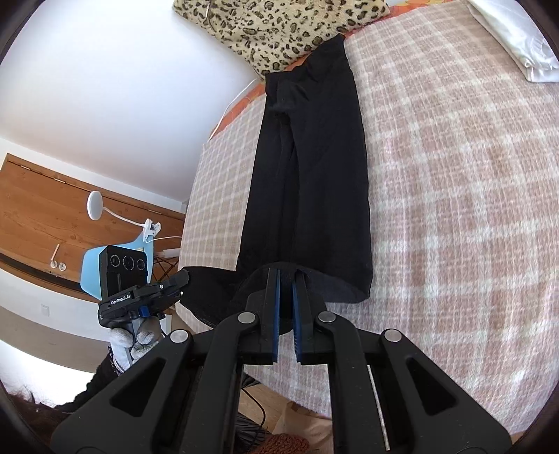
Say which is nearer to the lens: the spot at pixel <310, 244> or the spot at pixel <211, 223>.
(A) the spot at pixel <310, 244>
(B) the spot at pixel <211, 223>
A

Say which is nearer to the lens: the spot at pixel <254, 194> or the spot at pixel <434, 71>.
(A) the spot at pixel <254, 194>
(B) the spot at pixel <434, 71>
B

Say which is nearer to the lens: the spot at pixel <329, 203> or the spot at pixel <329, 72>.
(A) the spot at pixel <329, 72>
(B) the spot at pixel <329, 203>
B

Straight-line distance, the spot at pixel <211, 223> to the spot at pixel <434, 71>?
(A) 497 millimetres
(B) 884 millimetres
A

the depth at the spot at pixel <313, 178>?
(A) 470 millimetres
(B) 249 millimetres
B

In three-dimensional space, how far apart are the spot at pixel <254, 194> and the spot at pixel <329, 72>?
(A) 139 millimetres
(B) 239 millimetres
B

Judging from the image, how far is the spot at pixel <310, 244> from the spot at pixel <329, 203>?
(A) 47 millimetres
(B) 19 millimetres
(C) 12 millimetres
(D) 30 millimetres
A

